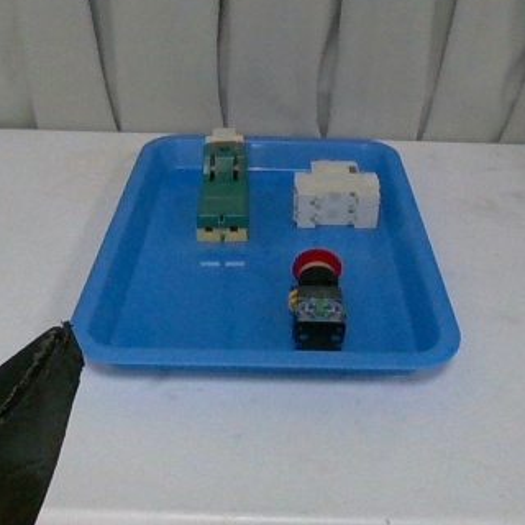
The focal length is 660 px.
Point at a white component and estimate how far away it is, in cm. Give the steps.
Pixel: (335, 194)
Edge pixels: (294, 194), (379, 194)
Apparent size = 379 - 294 = 85 px
Physical size: about 7.6 cm
Distance from the camera = focal length * physical size / apparent size = 660 * 7.6 / 85 = 59.0 cm
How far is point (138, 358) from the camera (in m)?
0.413
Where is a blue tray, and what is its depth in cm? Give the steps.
Pixel: (171, 301)
Edge pixels: (100, 251), (433, 257)
Apparent size = sqrt((433 - 100)^2 + (257 - 251)^2) = 333 px
Physical size: about 25.8 cm
Distance from the camera = focal length * physical size / apparent size = 660 * 25.8 / 333 = 51.1 cm
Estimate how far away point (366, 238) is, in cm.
58.4
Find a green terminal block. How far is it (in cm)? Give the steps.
Pixel: (222, 217)
Edge pixels: (202, 184), (246, 184)
Apparent size = 246 - 202 = 44 px
Physical size: about 4.0 cm
Distance from the camera = focal length * physical size / apparent size = 660 * 4.0 / 44 = 60.0 cm
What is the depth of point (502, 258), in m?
0.569
